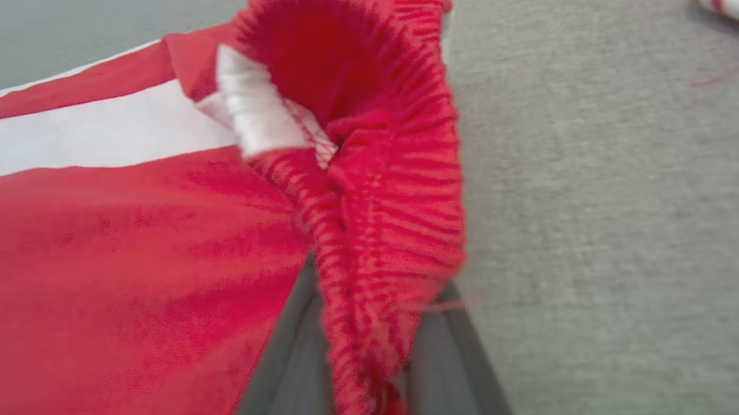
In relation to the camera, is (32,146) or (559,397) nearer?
(559,397)

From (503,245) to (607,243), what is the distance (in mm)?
24

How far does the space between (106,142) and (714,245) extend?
19.7 cm

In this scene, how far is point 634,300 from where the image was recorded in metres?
0.09

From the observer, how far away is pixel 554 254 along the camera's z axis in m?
0.10

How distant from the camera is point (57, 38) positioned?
284 millimetres

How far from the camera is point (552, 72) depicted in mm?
135

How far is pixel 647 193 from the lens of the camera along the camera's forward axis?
10.5 centimetres

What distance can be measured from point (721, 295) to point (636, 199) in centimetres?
2.8

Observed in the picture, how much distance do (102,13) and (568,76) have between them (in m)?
0.32

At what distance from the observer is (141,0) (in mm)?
289

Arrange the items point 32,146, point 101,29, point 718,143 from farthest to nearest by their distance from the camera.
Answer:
point 101,29 → point 32,146 → point 718,143

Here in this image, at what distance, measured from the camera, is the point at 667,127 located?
113mm

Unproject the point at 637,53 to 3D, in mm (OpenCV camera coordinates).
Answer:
(87, -50, 131)

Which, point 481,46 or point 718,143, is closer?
point 718,143

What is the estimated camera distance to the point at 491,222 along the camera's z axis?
0.11 m

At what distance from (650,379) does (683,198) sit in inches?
1.79

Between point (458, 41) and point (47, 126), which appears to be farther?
point (47, 126)

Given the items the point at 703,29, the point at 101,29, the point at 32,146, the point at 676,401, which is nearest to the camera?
the point at 676,401

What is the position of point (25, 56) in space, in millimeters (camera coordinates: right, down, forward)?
(-231, -101, 277)

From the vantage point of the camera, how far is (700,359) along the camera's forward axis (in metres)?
0.08

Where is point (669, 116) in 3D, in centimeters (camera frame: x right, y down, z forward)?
(8.5, -2.6, 11.5)

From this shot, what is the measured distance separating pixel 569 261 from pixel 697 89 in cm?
6.9
